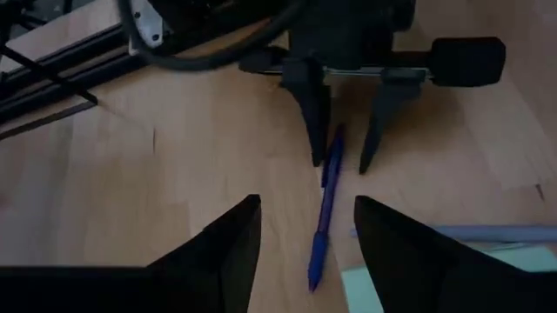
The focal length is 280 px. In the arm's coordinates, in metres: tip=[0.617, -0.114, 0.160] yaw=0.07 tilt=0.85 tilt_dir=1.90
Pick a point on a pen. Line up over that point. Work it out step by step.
Pen: pixel (332, 166)
Spot straight below the gripper: (343, 255)
Offset right in the picture ≈ -0.001 m
Offset up in the picture ≈ 0.075 m
Picture right, in the arm's axes = (cos(yaw), sin(yaw)) = (cos(0.07), sin(0.07)) = (0.998, 0.070)
Picture up, in the arm's axes = (-sin(yaw), cos(yaw)) = (-0.070, 0.998)
Move = offset right * picture right + offset up * picture up = -0.001 * (0.998, 0.070) + 0.075 * (-0.070, 0.998) = (-0.006, 0.075) m
New position = tip + move = (0.617, -0.114) + (-0.006, 0.075) = (0.611, -0.039) m
Distance to move = sqrt((-0.006)^2 + 0.075^2) = 0.075 m
Lined up before moving (within 0.02 m)? 0.075 >= 0.02, so no
